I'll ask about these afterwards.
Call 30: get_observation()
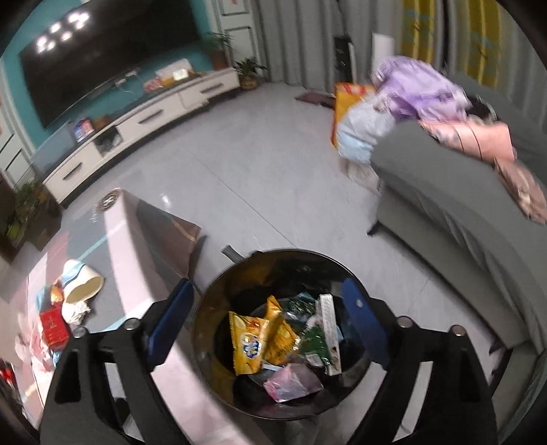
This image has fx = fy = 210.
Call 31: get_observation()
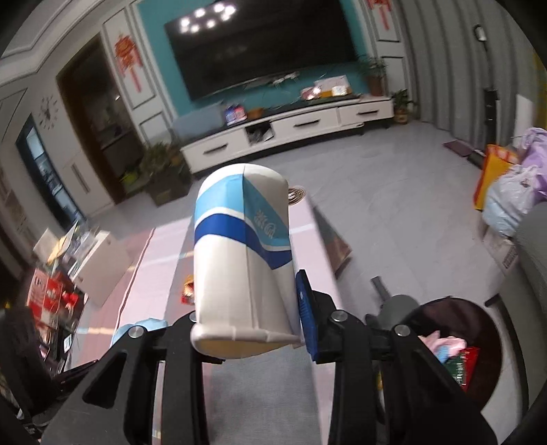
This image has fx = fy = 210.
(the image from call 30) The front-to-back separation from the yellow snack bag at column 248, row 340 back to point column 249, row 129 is 107.8 centimetres.
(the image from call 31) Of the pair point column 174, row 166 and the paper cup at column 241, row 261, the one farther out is point column 174, row 166.
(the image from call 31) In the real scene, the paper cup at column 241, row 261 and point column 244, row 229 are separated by 1.2 centimetres, point to point.
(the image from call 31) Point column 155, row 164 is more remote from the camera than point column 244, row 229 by 178.2 centimetres.
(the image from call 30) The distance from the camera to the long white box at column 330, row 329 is 28.2 centimetres.
